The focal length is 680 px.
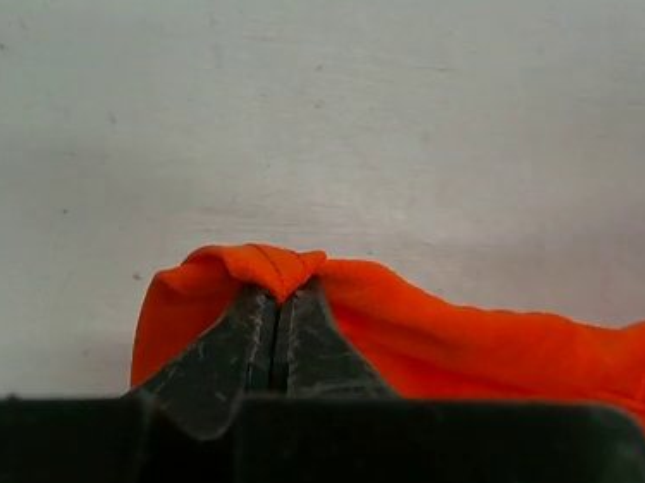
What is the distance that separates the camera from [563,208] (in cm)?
37.7

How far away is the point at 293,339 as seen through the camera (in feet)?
0.340

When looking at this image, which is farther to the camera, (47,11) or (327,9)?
(327,9)

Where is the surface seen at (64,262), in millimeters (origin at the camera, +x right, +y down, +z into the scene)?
(-124, 10, 321)

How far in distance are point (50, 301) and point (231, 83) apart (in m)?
0.141

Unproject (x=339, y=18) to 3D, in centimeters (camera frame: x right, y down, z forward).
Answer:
(0.9, -12.3, 36.5)

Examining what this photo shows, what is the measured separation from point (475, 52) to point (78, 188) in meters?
0.227

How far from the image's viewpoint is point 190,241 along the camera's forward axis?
33.4 cm

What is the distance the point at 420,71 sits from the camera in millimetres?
371

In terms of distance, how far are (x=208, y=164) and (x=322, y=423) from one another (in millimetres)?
315

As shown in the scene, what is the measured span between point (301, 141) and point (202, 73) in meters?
0.063

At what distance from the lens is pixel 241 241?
340 millimetres

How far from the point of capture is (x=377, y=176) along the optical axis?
14.10 inches

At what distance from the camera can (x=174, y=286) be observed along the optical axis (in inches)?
5.88

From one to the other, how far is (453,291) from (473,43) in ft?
0.462

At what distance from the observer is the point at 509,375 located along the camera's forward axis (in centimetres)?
23.1

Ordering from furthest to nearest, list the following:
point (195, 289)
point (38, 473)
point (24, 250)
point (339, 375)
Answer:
point (24, 250)
point (195, 289)
point (339, 375)
point (38, 473)

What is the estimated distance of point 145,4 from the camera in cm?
34.5

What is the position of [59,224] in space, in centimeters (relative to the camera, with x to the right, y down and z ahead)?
(-12.7, -0.8, 32.3)

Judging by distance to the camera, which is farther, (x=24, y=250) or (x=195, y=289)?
(x=24, y=250)

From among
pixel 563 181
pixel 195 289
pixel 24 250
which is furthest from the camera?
pixel 563 181

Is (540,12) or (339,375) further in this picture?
(540,12)

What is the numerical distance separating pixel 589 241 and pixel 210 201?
0.686 ft
